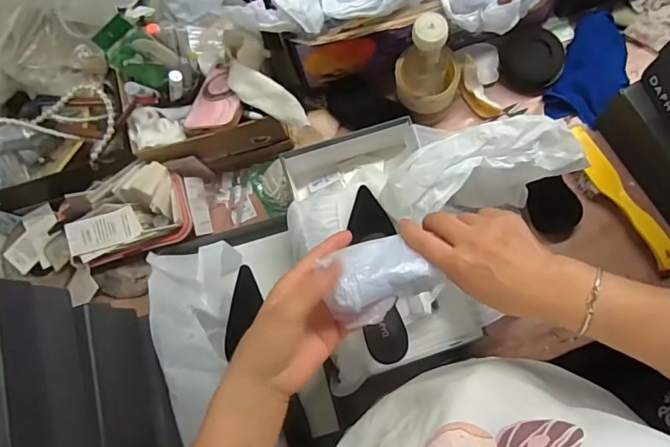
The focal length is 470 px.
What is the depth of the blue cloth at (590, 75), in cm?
71.3
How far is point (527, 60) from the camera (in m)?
0.692
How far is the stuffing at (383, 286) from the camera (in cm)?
39.4
